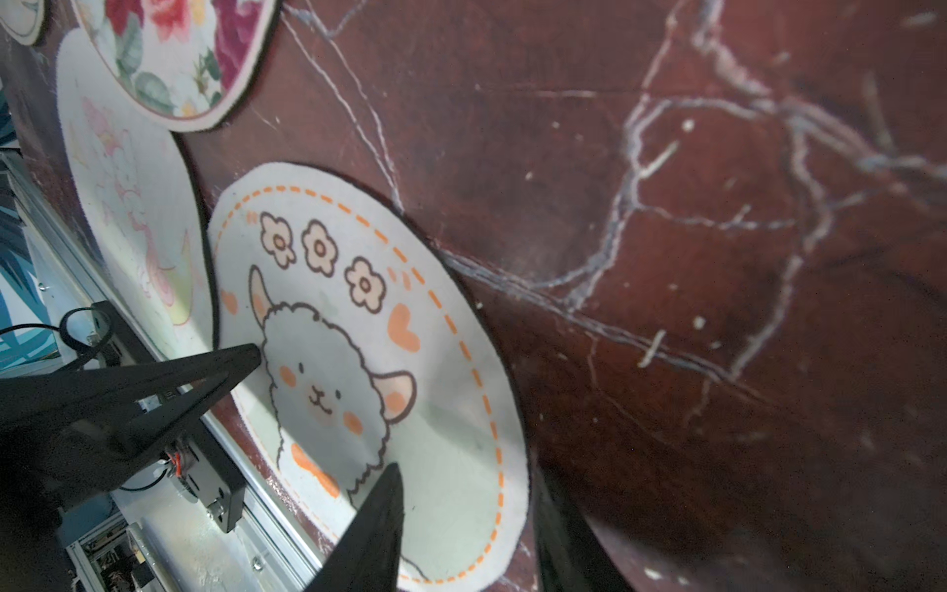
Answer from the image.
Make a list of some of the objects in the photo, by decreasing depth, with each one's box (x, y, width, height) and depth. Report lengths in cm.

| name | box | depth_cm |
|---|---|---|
| white pink cartoon coaster | [56, 29, 158, 329] | 18.3 |
| white pink cartoon coaster | [208, 163, 320, 428] | 11.7 |

